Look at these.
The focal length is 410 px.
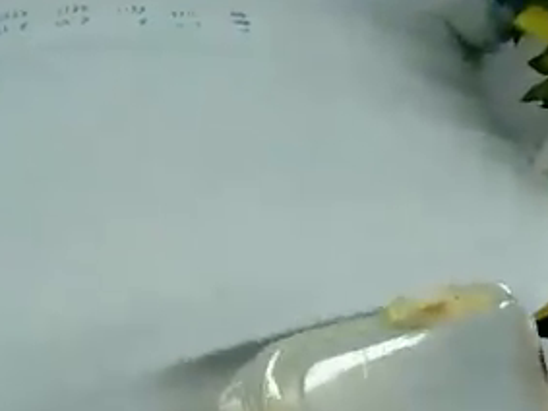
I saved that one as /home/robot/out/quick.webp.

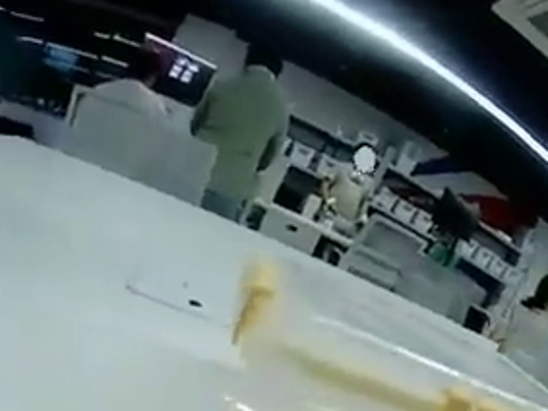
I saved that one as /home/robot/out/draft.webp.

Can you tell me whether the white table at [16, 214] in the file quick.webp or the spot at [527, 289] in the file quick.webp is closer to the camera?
The white table at [16, 214] in the file quick.webp.
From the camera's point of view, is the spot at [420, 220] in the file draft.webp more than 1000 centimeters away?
no
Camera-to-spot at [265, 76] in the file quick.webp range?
29 centimeters.
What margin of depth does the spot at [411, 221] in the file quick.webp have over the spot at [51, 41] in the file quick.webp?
Depth difference is 7 centimeters.
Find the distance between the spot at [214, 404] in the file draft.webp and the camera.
18 centimeters from the camera.
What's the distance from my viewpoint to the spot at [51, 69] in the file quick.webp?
Estimated at 21 centimeters.
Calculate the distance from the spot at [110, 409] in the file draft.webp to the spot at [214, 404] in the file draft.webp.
Around 6 centimeters, point to point.
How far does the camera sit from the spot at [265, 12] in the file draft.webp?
The depth is 496 centimeters.
